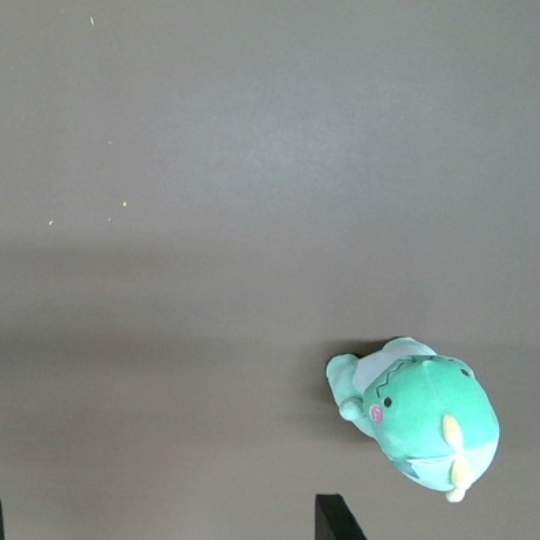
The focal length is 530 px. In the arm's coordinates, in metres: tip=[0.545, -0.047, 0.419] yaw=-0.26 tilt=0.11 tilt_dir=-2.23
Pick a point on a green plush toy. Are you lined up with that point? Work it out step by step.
Green plush toy: pixel (421, 419)
Where the gripper would land: (196, 286)
Gap right in the picture ~ 0.184 m
Gap up in the picture ~ -0.079 m
Picture right, in the arm's axes = (cos(yaw), sin(yaw)) = (cos(-0.26), sin(-0.26)) = (0.966, -0.257)
Picture up, in the arm's axes = (-sin(yaw), cos(yaw)) = (0.257, 0.966)
Move = gap right * picture right + gap up * picture up = 0.184 * (0.966, -0.257) + (-0.079) * (0.257, 0.966) = (0.157, -0.124) m
Target = tip + move = (0.545, -0.047) + (0.157, -0.124) = (0.702, -0.171) m
Length of the move = sqrt(0.157**2 + (-0.124)**2) = 0.200 m
Lined up (within 0.02 m)? 0.200 >= 0.02, so no
